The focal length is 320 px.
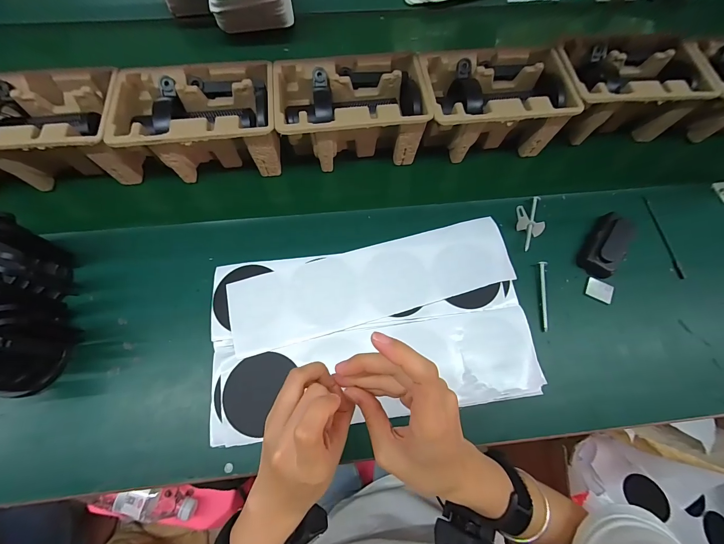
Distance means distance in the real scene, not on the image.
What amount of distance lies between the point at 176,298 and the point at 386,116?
395 mm

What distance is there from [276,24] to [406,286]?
2.089 feet

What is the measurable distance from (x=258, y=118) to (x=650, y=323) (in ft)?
2.09

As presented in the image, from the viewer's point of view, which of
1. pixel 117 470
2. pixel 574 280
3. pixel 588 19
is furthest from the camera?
pixel 588 19

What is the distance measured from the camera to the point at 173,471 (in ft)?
1.24

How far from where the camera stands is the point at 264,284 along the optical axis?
44.0 centimetres

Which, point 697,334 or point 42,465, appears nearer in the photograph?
point 42,465

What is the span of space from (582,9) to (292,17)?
2.324 feet

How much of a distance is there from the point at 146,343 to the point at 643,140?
899 mm

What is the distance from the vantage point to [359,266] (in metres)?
0.45

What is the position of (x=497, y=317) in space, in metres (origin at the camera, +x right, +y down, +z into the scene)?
(0.179, 0.061, 0.425)

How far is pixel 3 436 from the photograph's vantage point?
1.275 ft

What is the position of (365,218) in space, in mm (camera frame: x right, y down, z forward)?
(5, -86, 511)

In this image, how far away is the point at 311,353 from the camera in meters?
0.41

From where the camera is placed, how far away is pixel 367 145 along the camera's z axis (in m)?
0.54

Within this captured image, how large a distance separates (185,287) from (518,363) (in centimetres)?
46.0

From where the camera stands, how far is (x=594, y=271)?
479mm

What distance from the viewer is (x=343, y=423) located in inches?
10.30

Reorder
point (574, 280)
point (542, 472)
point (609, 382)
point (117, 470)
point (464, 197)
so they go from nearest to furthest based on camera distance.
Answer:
1. point (117, 470)
2. point (609, 382)
3. point (574, 280)
4. point (464, 197)
5. point (542, 472)

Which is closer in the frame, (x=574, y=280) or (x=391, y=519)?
(x=391, y=519)

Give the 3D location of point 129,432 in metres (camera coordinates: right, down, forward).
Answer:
(-0.286, 0.198, 0.395)

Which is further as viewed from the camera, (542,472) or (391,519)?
(542,472)

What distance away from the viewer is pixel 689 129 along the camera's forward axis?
0.59m
